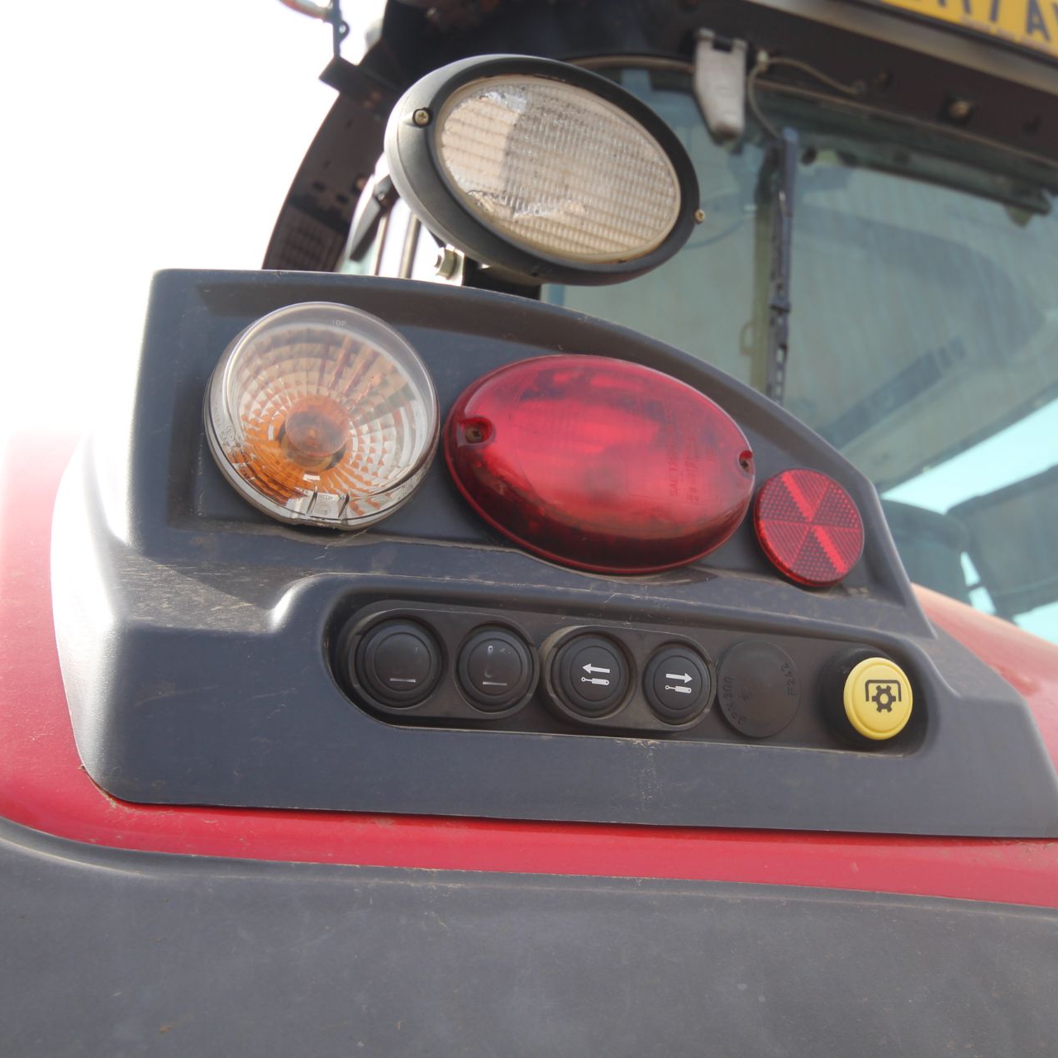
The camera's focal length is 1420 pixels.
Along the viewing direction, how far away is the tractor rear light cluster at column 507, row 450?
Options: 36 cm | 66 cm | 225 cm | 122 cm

66 cm

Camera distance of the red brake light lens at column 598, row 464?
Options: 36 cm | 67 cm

67 cm

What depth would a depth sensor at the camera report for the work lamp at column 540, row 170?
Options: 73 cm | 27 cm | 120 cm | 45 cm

73 cm

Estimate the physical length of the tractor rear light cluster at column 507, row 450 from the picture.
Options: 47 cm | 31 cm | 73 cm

31 cm

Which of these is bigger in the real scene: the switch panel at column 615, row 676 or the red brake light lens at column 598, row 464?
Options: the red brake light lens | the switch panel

the switch panel

